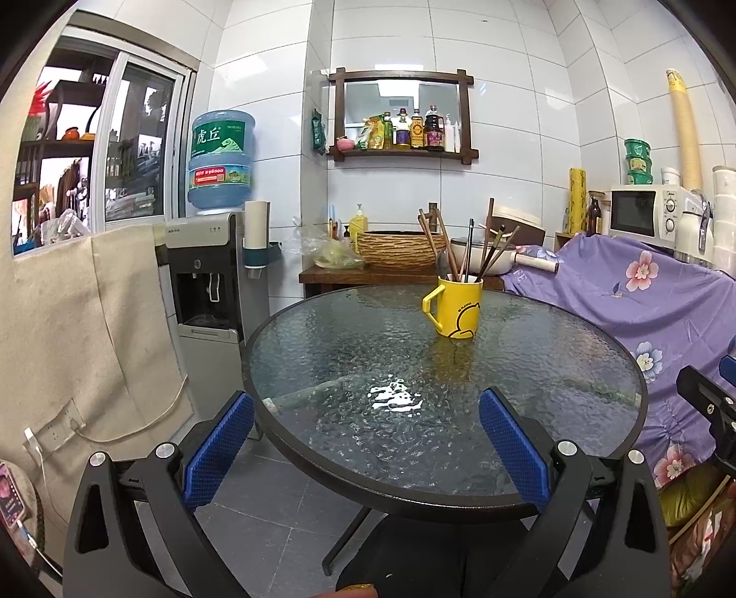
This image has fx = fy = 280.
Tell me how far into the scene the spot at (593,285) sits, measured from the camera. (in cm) I'd estimate 80.2 cm.
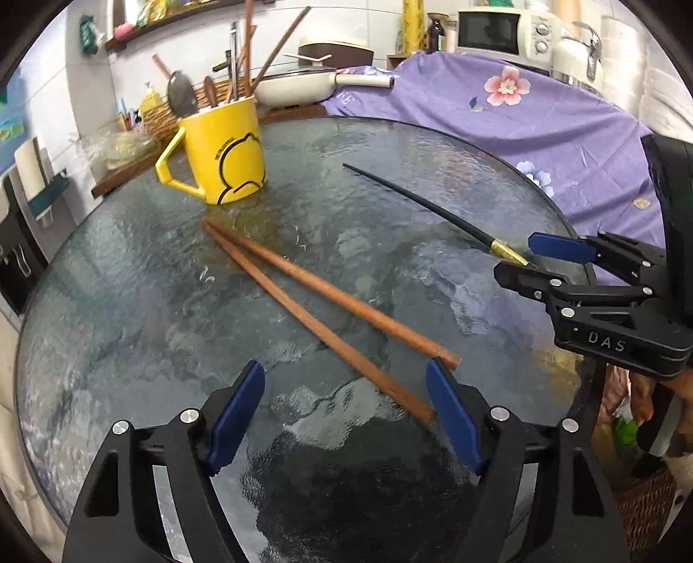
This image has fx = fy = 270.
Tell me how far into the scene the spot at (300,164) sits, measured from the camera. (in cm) I'd estimate 31.2 cm.
